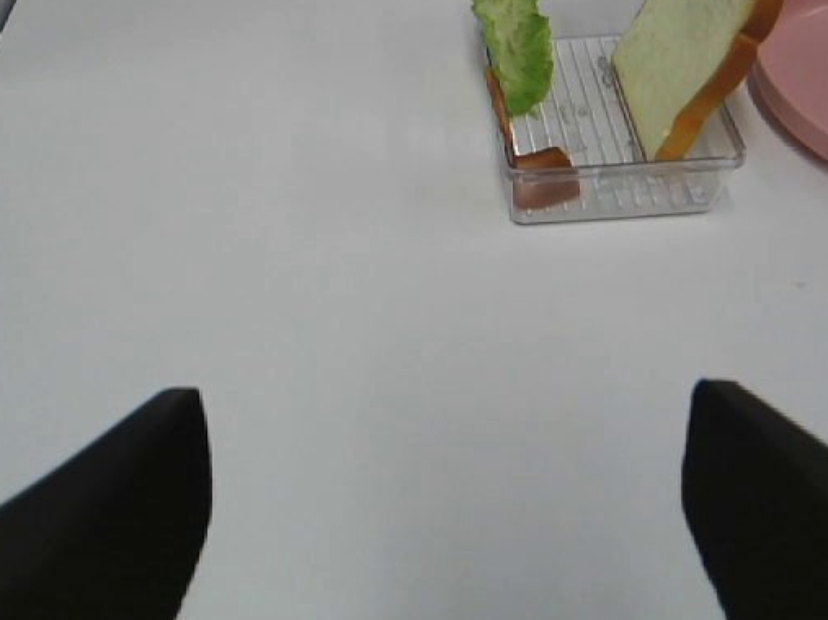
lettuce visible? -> yes
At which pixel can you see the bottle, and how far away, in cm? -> no bottle visible
